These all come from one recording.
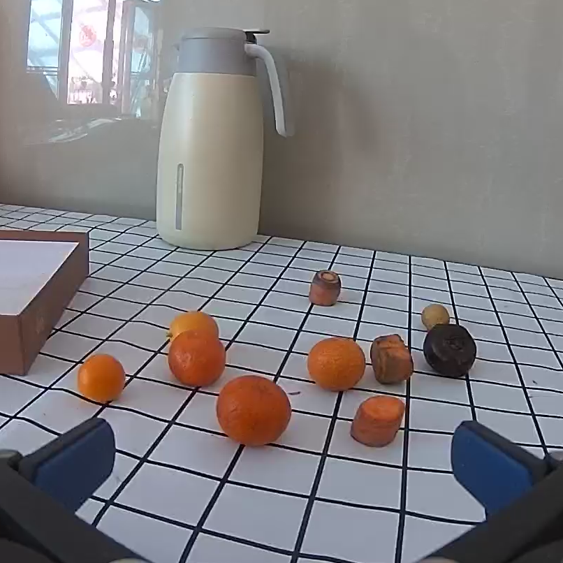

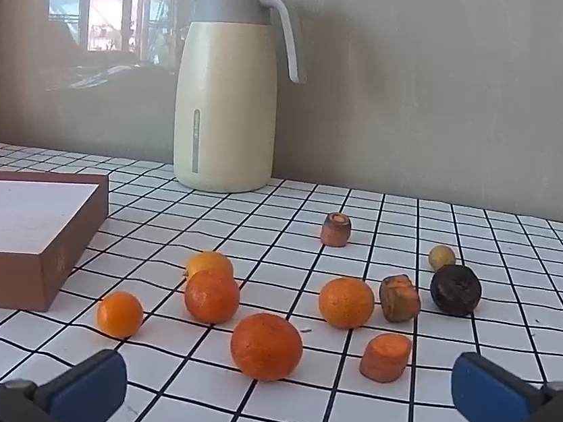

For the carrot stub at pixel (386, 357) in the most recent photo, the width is 2.9cm.
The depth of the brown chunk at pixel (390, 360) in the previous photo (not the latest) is 35.7cm.
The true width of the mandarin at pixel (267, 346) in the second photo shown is 4.3cm.
